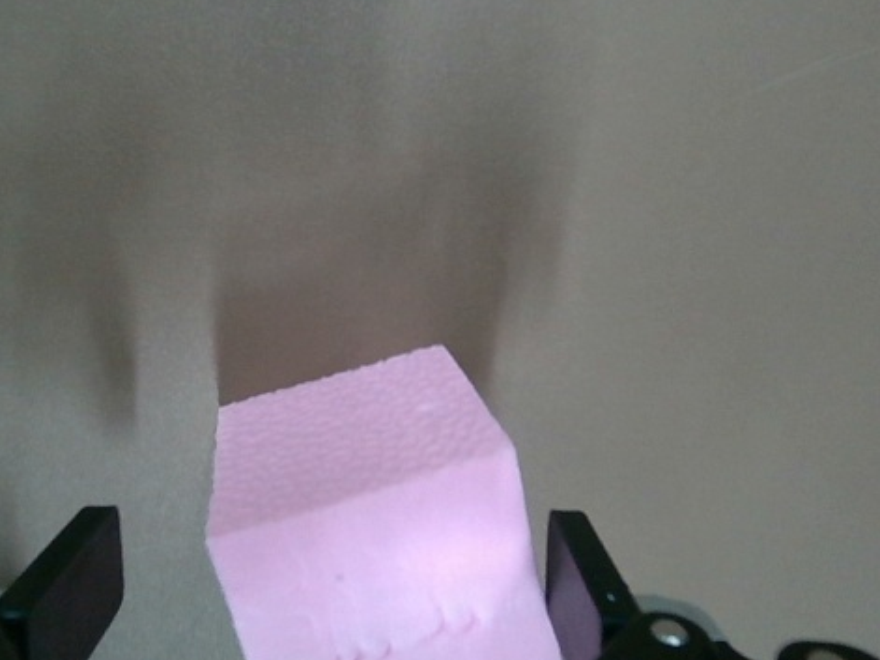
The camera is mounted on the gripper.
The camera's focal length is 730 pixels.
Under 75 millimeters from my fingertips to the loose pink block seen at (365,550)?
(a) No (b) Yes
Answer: b
